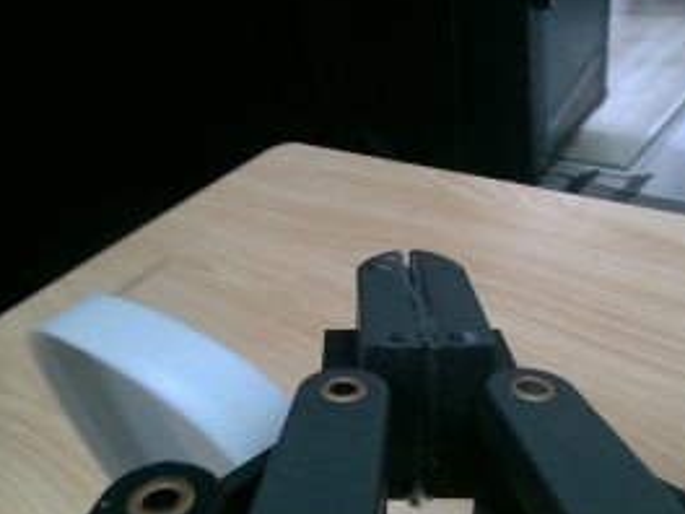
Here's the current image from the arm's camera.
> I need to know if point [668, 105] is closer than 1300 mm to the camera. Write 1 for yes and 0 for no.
0
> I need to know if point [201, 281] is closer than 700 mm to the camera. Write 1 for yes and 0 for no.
1
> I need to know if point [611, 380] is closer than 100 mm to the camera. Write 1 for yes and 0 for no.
0
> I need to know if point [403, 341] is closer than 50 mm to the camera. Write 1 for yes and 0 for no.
0
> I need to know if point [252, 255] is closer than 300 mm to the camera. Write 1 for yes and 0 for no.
0
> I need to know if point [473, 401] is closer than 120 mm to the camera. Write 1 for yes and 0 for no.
1
